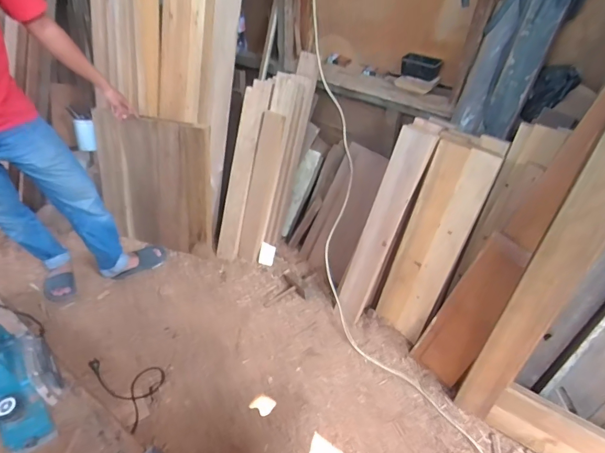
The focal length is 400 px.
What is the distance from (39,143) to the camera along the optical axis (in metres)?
1.328

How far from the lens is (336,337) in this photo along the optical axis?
1533mm

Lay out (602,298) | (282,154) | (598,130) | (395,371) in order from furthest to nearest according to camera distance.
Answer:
1. (282,154)
2. (395,371)
3. (602,298)
4. (598,130)

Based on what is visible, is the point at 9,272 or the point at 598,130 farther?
the point at 9,272

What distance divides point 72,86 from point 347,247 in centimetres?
169.3

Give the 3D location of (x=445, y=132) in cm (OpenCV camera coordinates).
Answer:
(49.4, -32.3, 141.2)

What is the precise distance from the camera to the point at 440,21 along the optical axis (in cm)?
149.5

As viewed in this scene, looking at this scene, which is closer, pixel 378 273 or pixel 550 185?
pixel 550 185

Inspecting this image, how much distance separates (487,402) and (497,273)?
1.406 ft

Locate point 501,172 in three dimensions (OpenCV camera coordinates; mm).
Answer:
(640, -175, 1320)

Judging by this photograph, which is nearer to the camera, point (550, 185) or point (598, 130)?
point (598, 130)

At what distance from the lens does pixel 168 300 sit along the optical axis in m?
1.690

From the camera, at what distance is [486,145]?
1309 mm

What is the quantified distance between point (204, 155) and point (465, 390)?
131.2 cm

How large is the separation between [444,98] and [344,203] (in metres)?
0.546

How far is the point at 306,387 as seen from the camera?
1396 millimetres

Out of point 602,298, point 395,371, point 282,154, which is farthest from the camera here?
point 282,154

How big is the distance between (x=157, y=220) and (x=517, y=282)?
149.1cm

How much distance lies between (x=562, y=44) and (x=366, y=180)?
32.09 inches

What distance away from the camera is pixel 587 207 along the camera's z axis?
0.926 m

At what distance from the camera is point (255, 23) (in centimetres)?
190.3

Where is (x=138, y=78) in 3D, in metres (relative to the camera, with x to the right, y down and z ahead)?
(-0.689, -0.622, 1.674)

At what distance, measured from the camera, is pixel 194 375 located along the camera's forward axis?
57.19 inches
